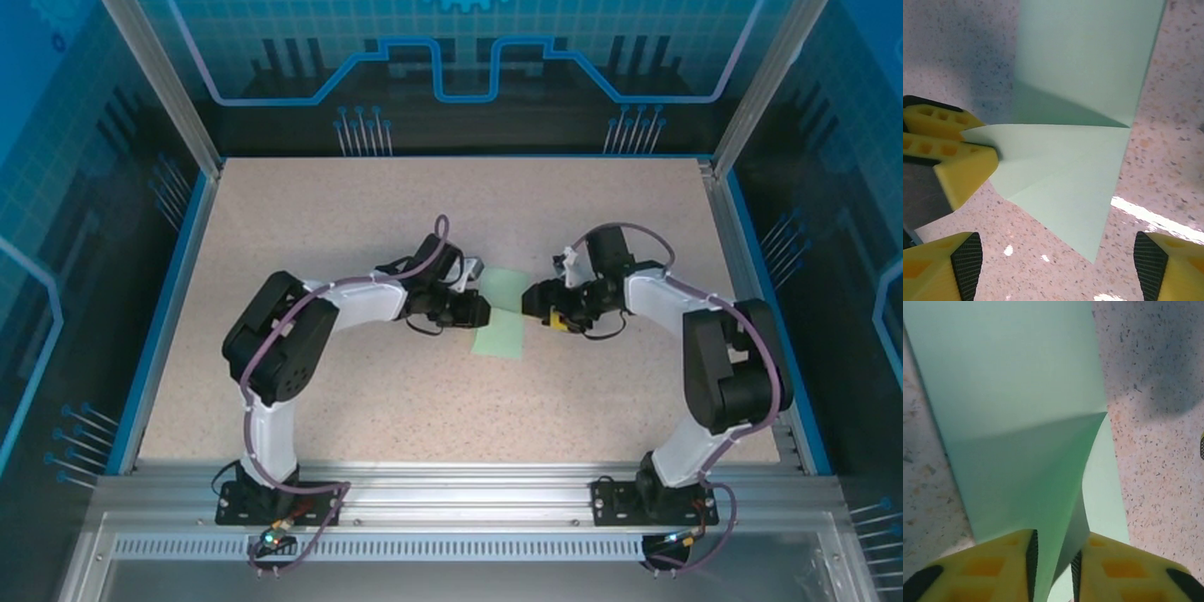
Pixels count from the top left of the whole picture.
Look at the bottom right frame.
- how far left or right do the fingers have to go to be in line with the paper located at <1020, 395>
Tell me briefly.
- Close to 1.6 cm left.
